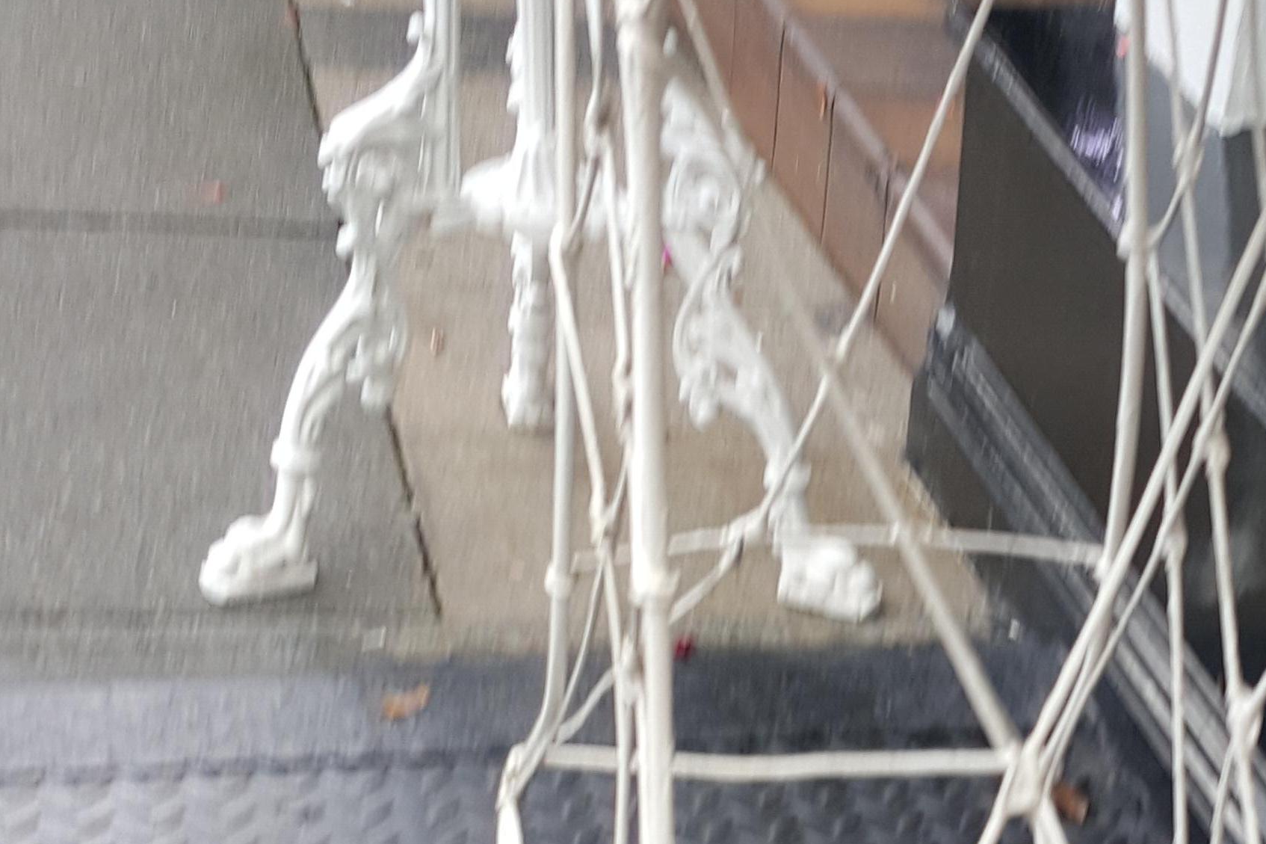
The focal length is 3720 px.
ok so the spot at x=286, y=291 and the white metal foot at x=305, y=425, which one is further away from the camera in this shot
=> the spot at x=286, y=291
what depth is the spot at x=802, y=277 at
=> approximately 2.49 m
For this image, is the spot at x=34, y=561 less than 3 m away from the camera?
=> yes
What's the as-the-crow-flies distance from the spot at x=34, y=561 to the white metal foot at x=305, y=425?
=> approximately 0.17 m
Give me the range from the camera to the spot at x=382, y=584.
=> approximately 2.00 m
